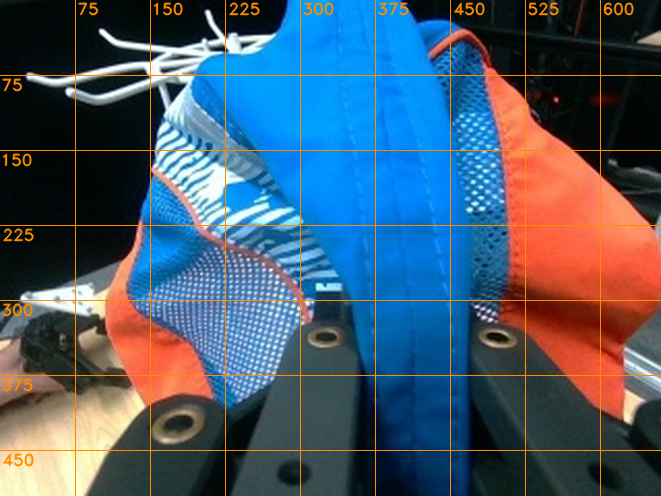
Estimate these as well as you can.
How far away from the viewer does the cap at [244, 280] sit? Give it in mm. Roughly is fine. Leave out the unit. 121
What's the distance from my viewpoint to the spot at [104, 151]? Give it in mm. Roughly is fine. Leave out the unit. 1337
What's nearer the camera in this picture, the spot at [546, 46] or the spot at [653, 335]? spot at [546, 46]
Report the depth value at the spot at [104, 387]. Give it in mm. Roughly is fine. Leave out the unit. 575
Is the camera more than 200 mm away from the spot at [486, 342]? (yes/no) no
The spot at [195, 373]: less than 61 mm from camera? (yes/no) no
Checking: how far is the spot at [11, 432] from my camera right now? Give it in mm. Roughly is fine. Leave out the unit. 534
